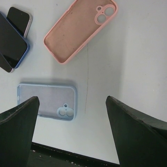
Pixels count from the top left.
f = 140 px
1. The pink phone case at (x=78, y=30) — how far ahead of the fingertips along the approach axis?
A: 3.7in
B: 11.9in
C: 6.6in
C
2. In this wrist-cam shot, is the pink phone case at (x=78, y=30) on the left or the right side of the fingers?
A: left
B: right
B
